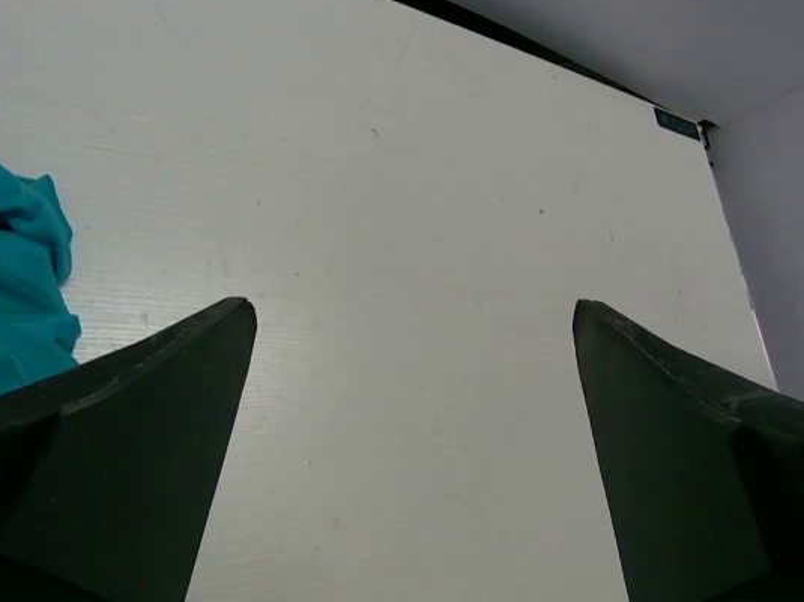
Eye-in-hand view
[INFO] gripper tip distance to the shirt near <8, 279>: 27.9 centimeters
